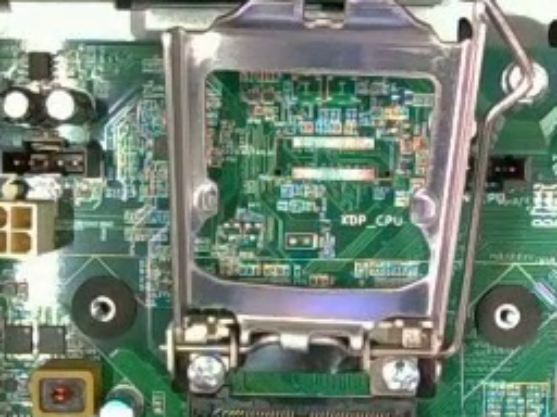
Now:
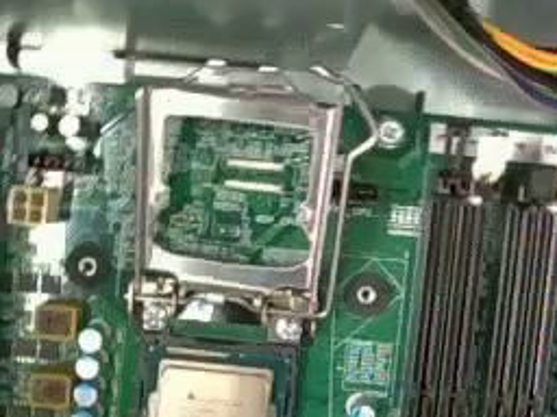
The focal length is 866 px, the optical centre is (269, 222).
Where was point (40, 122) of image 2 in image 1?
[16, 106]
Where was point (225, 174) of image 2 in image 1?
[291, 160]
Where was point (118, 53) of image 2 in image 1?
[120, 1]
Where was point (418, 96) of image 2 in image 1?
[553, 26]
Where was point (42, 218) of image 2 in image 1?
[32, 245]
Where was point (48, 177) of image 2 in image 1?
[36, 184]
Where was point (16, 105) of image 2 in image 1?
out of view
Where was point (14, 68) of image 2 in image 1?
out of view
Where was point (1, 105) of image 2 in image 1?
out of view
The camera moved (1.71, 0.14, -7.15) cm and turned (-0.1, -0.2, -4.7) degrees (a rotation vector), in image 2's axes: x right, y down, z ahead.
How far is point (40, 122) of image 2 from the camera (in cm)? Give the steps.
Same point in image 1: (16, 106)
Lens distortion: small
Corrected for the turn = (16, 106) rotated by (0.1, 0.2, 4.7) degrees = (30, 84)
Disparity in y = 84 - 122 = -38 px
Pixels from centre = 84 - 222 = -138 px
Depth = (focal length * move down - pixels from centre * move ahead) / disparity = (866 * 0.14 - (-138) * (-7.15)) / (-38) = (121.24 - 986.7) / (-38) = -865.46 / (-38) = 22.8 cm
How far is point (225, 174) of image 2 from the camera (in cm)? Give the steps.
Same point in image 1: (291, 160)
Lens distortion: small
Corrected for the turn = (291, 160) rotated by (0.1, 0.2, 4.7) degrees = (299, 161)
Disparity in x = 299 - 225 = 74 px
Pixels from centre = 299 - 269 = 30 px
Depth = (focal length * move right - pixels from centre * move ahead) / disparity = (866 * 1.71 - 30 * (-7.15)) / 74 = (1480.86 - (-214.5)) / 74 = 1695.36 / 74 = 22.9 cm
